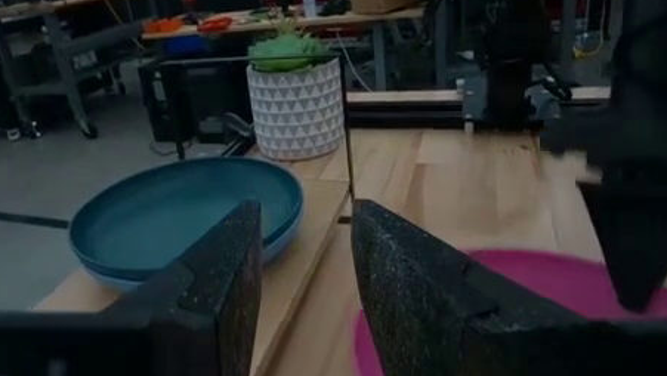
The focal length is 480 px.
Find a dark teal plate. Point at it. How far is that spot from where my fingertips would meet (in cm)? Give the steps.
Where the fingertips would meet: at (315, 226), depth ≈ 11.0 cm
Dark teal plate: at (187, 215), depth ≈ 45.2 cm
Ahead = object depth − fingertip depth = 45.2 − 11.0 = 34.2 cm
Right of the fingertips ≈ -8.9 cm
Down from the fingertips ≈ 5.0 cm
Total distance = √(ahead² + right² + down²) = √(34.2² + (-8.9)² + 5.0²) = 35.7 cm
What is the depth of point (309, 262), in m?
0.385
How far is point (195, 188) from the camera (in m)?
0.478
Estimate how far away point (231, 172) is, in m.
0.478
